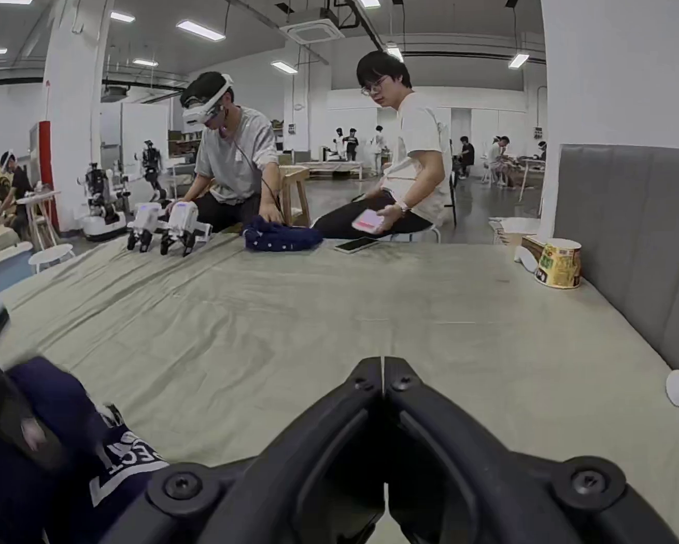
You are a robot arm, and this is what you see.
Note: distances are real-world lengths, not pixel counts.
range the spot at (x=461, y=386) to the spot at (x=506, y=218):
3426 mm
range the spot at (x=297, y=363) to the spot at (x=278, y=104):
9798 mm
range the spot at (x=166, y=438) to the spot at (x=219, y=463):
91 mm
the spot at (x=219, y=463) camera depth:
296 mm
